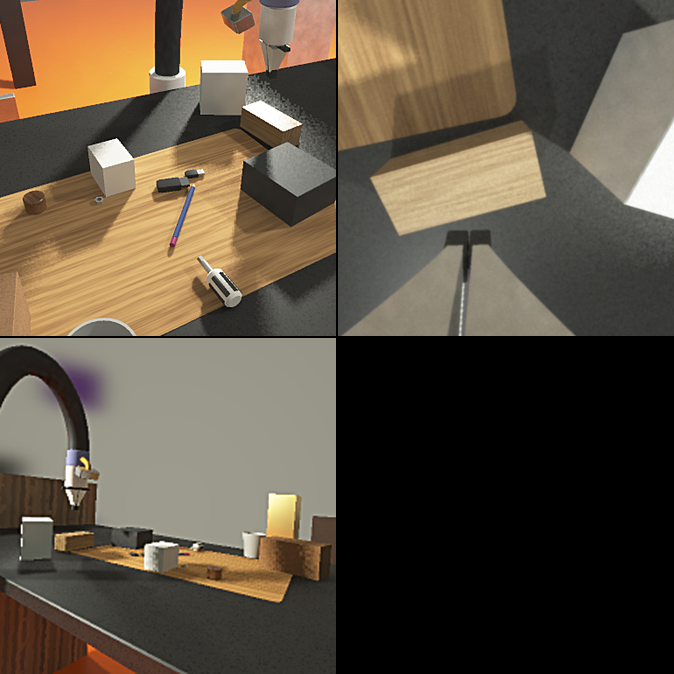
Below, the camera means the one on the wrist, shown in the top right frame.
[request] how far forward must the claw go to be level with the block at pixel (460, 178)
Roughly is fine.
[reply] 8 cm
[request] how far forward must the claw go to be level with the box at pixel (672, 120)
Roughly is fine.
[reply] 2 cm
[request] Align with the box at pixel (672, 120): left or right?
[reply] right
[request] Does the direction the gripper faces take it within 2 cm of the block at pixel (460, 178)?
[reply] yep
